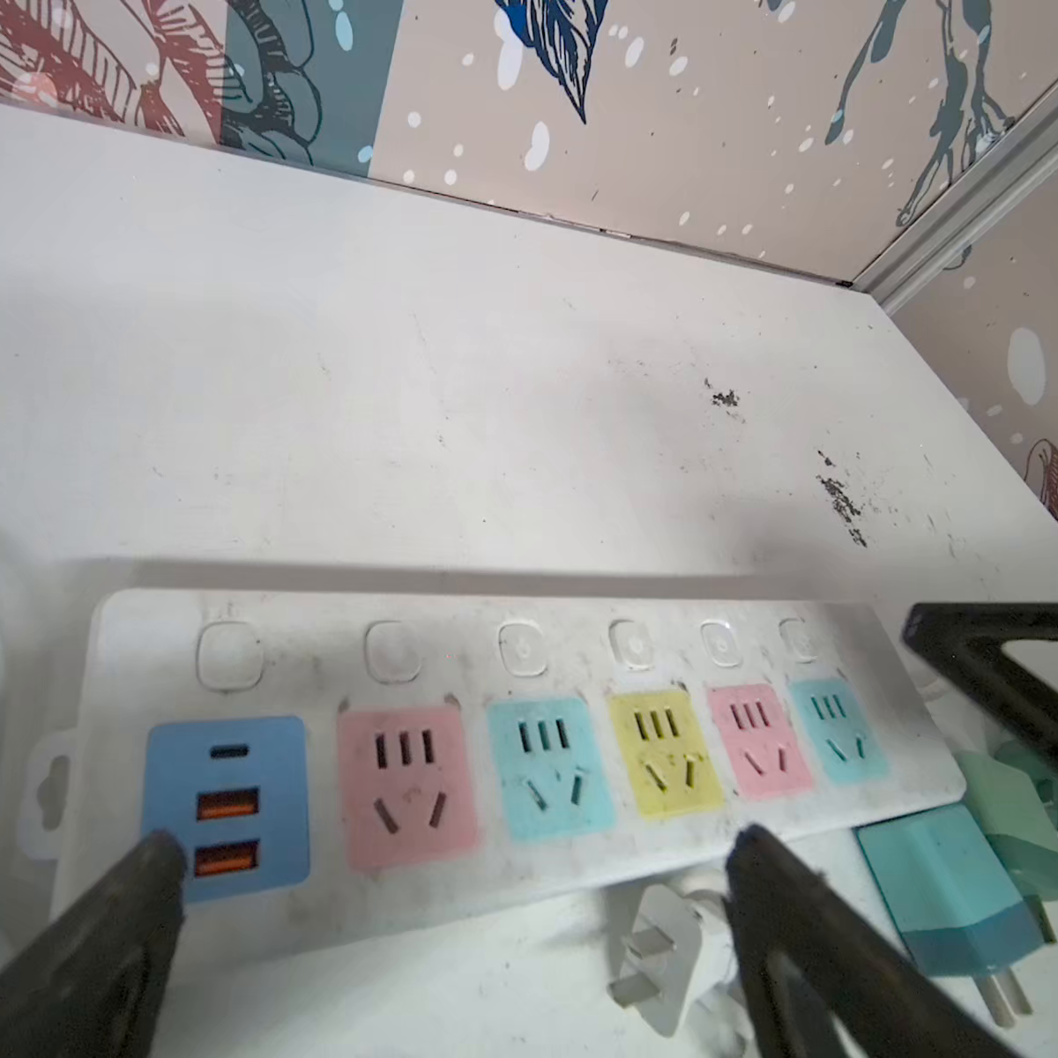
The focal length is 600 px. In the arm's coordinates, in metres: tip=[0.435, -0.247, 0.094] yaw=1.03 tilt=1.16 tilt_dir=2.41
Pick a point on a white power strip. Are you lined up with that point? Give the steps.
White power strip: pixel (396, 762)
Where the gripper would land if it went straight down: (358, 900)
Gap right in the picture ≈ 0.007 m
Gap up in the picture ≈ 0.029 m
Picture right, in the arm's axes = (cos(yaw), sin(yaw)) = (cos(1.03), sin(1.03)) = (0.515, 0.857)
Picture up, in the arm's axes = (-sin(yaw), cos(yaw)) = (-0.857, 0.515)
Move = gap right × picture right + gap up × picture up = 0.007 × (0.515, 0.857) + 0.029 × (-0.857, 0.515) = (-0.021, 0.021) m
Target = tip + move = (0.435, -0.247) + (-0.021, 0.021) = (0.414, -0.226) m
Length of the move = √((-0.021)² + 0.021²) = 0.030 m
Lined up (within 0.02 m)? 0.030 ≥ 0.02, so no
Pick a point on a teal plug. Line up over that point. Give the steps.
Teal plug: pixel (965, 923)
Where the gripper would land if it went straight down: (358, 900)
Gap right in the picture ≈ 0.216 m
Gap up in the picture ≈ 0.000 m
Picture right, in the arm's axes = (cos(yaw), sin(yaw)) = (cos(1.03), sin(1.03)) = (0.515, 0.857)
Picture up, in the arm's axes = (-sin(yaw), cos(yaw)) = (-0.857, 0.515)
Move = gap right × picture right + gap up × picture up = 0.216 × (0.515, 0.857) + 0.000 × (-0.857, 0.515) = (0.111, 0.185) m
Target = tip + move = (0.435, -0.247) + (0.111, 0.185) = (0.546, -0.062) m
Length of the move = √(0.111² + 0.185²) = 0.216 m
Lined up before the move (within 0.02 m)? 0.216 ≥ 0.02, so no
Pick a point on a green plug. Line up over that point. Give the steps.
Green plug: pixel (1001, 799)
Where the gripper would land if it went straight down: (358, 900)
Gap right in the picture ≈ 0.268 m
Gap up in the picture ≈ 0.042 m
Picture right, in the arm's axes = (cos(yaw), sin(yaw)) = (cos(1.03), sin(1.03)) = (0.515, 0.857)
Picture up, in the arm's axes = (-sin(yaw), cos(yaw)) = (-0.857, 0.515)
Move = gap right × picture right + gap up × picture up = 0.268 × (0.515, 0.857) + 0.042 × (-0.857, 0.515) = (0.102, 0.251) m
Target = tip + move = (0.435, -0.247) + (0.102, 0.251) = (0.537, 0.004) m
Length of the move = √(0.102² + 0.251²) = 0.271 m
Lined up before the move (within 0.02 m)? 0.271 ≥ 0.02, so no
